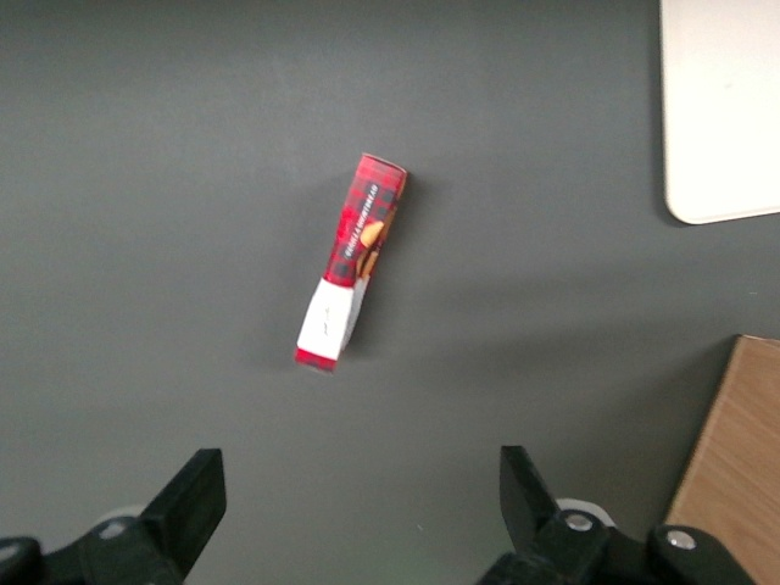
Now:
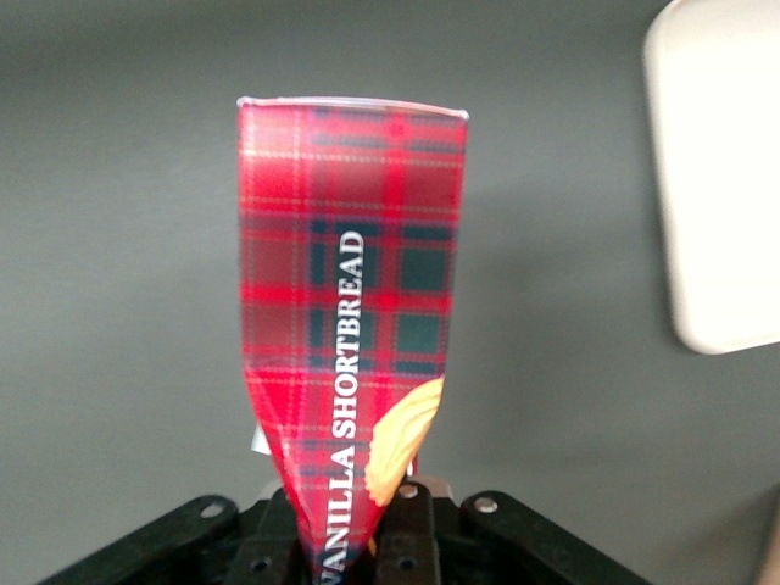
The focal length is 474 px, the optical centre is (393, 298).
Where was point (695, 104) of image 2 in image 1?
[697, 30]
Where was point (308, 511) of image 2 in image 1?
moved
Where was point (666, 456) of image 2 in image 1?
[654, 304]
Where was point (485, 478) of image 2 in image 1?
[517, 311]
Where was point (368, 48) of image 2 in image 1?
out of view
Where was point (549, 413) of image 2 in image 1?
[569, 263]
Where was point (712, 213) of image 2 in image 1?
[703, 115]
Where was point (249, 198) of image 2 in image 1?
moved
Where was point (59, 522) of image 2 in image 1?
[197, 323]
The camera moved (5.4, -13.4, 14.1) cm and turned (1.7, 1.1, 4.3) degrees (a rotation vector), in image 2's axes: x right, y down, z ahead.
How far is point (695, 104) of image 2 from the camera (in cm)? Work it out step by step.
Match in image 1: (697, 30)
Lens distortion: small
Corrected for the turn = (697, 30) rotated by (-1.7, -1.1, -4.3) degrees = (660, 30)
Shift in y = 30 - 104 = -74 px
Pixels from centre = 30 - 298 = -268 px
Depth = (focal length * move down - pixels from centre * move ahead) / shift = (474 * (-13.4) - (-268) * 14.1) / (-74) = (-6351.6 - (-3778.8)) / (-74) = -2572.8 / (-74) = 34.8 cm
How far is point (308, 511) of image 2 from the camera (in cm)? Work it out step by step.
Match in image 1: it moved, so can't triangulate
Depth by eye ~ 8.9 cm
